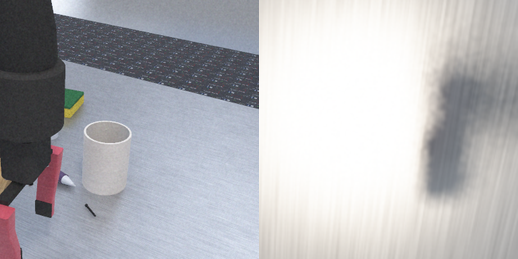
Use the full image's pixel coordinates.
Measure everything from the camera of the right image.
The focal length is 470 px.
Q: Is pixel (277, 2) less than 0.2 metres out from the lens? (yes/no)
A: Yes
Q: How far away does pixel (271, 159) sit from the point where this was shot?
A: 0.145 metres
Q: Is pixel (513, 69) in excess of 0.05 metres from the lens? (yes/no)
A: Yes
Q: Estimate how far from the lens pixel (517, 134) is.
A: 0.129 metres
Q: Give an estimate of the distance between pixel (513, 69) and pixel (277, 2).
A: 0.062 metres
Q: How far away does pixel (318, 157) sit from the point where this was shot?
A: 0.142 metres
